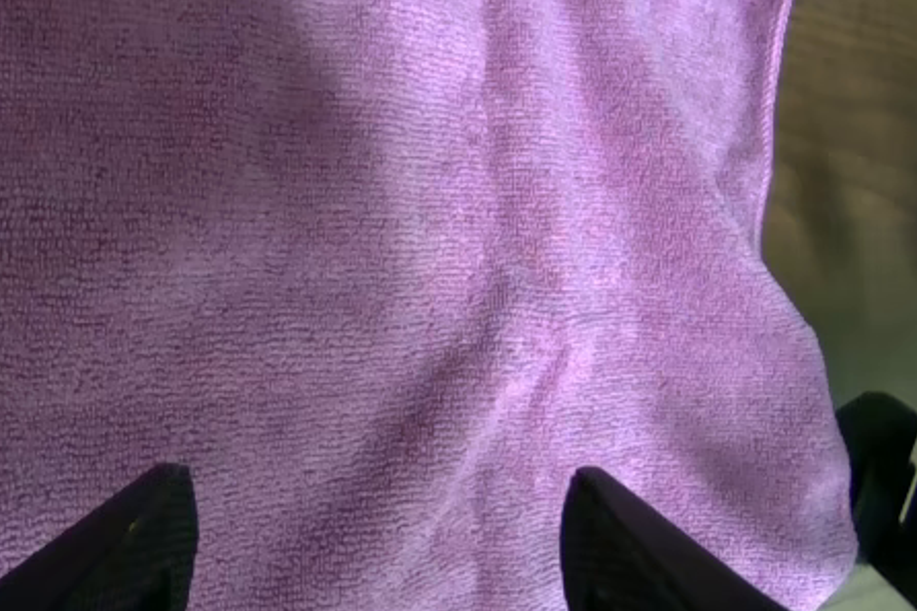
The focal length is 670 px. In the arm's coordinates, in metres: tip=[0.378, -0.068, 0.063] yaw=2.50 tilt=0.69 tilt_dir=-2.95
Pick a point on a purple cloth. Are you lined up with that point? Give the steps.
Purple cloth: at (297, 171)
Going straight down, the gripper lands at: (218, 413)
Offset right in the picture ≈ 0.019 m
Offset up in the picture ≈ 0.059 m
Picture right, in the arm's axes = (cos(yaw), sin(yaw)) = (cos(2.50), sin(2.50)) = (-0.801, 0.598)
Picture up, in the arm's axes = (-sin(yaw), cos(yaw)) = (-0.598, -0.801)
Move = offset right * picture right + offset up * picture up = 0.019 * (-0.801, 0.598) + 0.059 * (-0.598, -0.801) = (-0.051, -0.036) m
Goal = tip + move = (0.378, -0.068) + (-0.051, -0.036) = (0.327, -0.104) m
Length of the move = sqrt((-0.051)^2 + (-0.036)^2) = 0.062 m
Lined up (within 0.02 m)? 0.062 >= 0.02, so no
